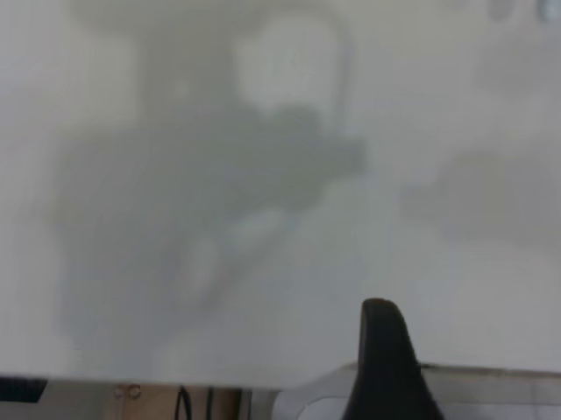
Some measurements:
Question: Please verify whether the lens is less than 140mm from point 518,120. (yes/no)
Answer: No

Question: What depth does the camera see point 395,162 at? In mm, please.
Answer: 318mm

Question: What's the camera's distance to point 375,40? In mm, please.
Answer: 298mm

